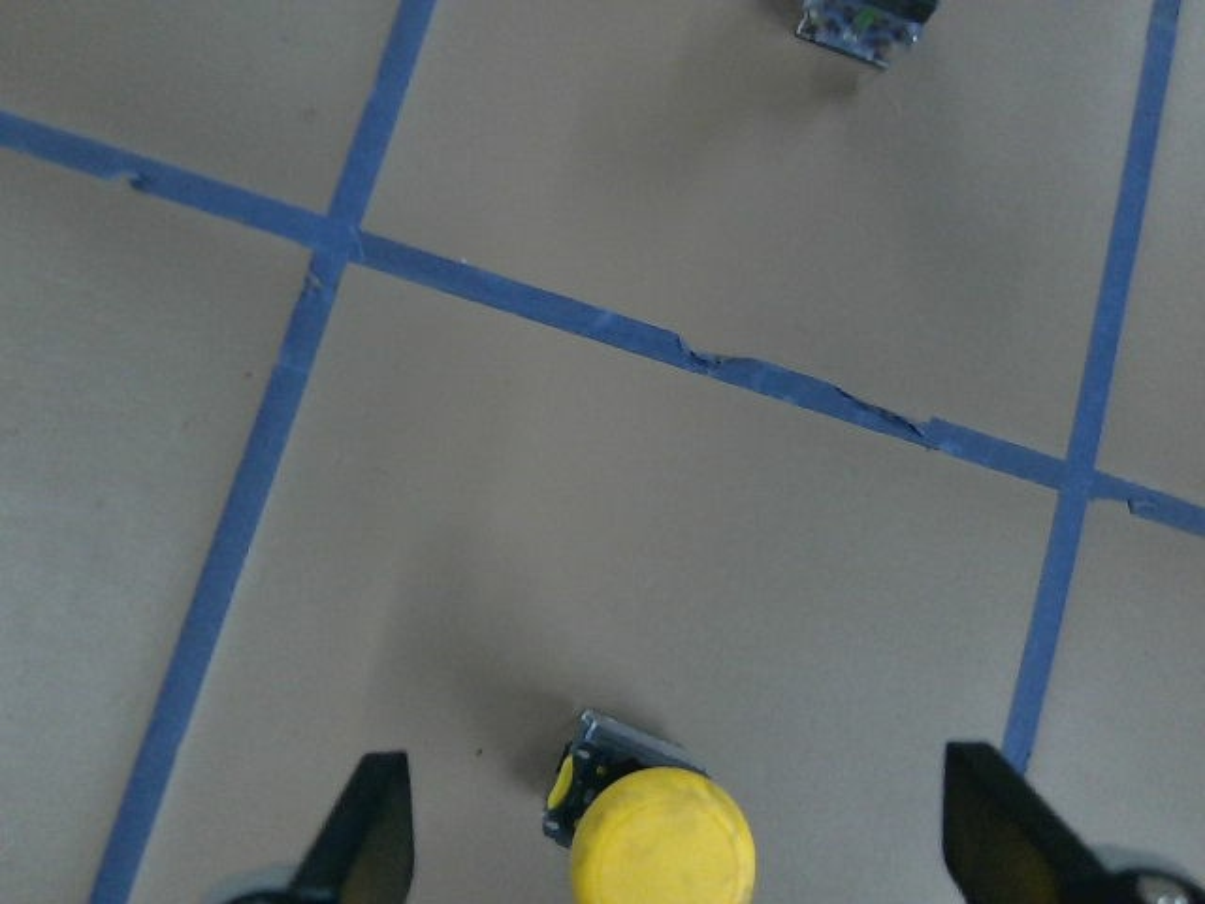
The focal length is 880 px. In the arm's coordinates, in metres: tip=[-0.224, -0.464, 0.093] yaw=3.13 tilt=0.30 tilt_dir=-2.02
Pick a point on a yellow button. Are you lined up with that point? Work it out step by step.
Yellow button: pixel (663, 837)
Where the gripper would land: (607, 703)
Error right in the picture ≈ 0.003 m
Error up in the picture ≈ -0.019 m
Picture right, in the arm's axes = (cos(yaw), sin(yaw)) = (cos(3.13), sin(3.13)) = (-1.000, 0.012)
Picture up, in the arm's axes = (-sin(yaw), cos(yaw)) = (-0.012, -1.000)
Move = error right · picture right + error up · picture up = 0.003 · (-1.000, 0.012) + (-0.019) · (-0.012, -1.000) = (-0.003, 0.019) m
Target = tip + move = (-0.224, -0.464) + (-0.003, 0.019) = (-0.227, -0.445) m
Distance to move = √((-0.003)² + 0.019²) = 0.019 m
Lined up (within 0.02 m)? 0.019 < 0.02, so yes
